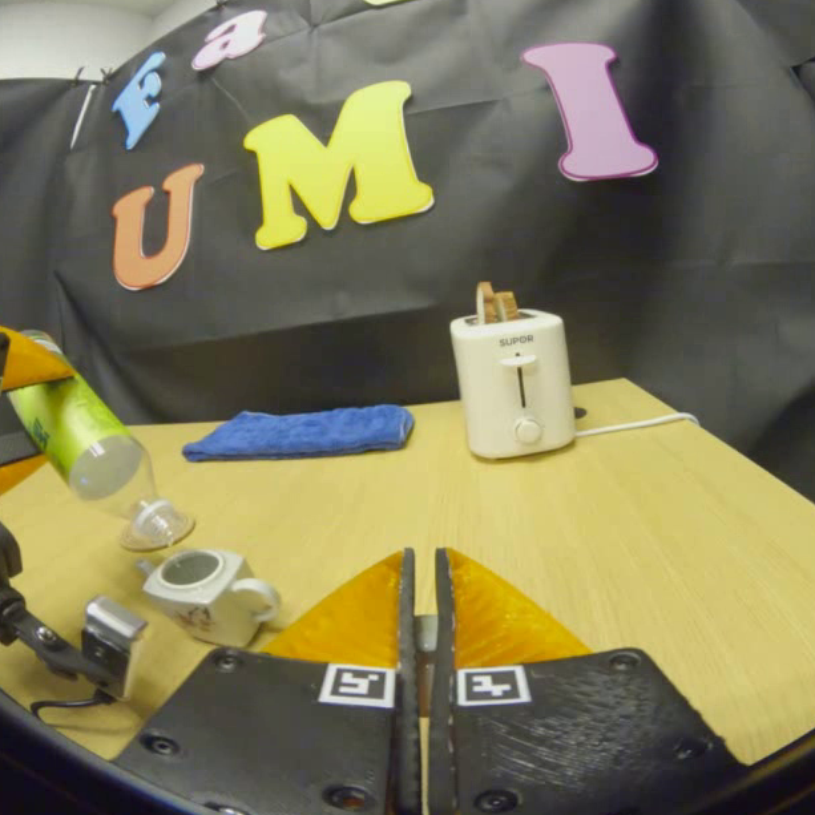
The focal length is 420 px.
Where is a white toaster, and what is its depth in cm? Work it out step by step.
Position in the image: (513, 383)
Edge pixels: (459, 391), (570, 375)
Apparent size = sqrt((570 - 459)^2 + (391 - 375)^2) = 112 px
Real size: about 12.2 cm
Depth = focal length * real size / apparent size = 420 * 12.2 / 112 = 45.8 cm
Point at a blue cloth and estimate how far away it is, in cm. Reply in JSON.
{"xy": [302, 430], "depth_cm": 59.8}
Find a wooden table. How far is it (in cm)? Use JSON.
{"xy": [641, 540], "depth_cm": 25.7}
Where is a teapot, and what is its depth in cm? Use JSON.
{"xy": [202, 592], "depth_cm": 17.5}
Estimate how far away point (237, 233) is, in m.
0.736
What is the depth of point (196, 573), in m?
0.202
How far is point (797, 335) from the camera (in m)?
0.498
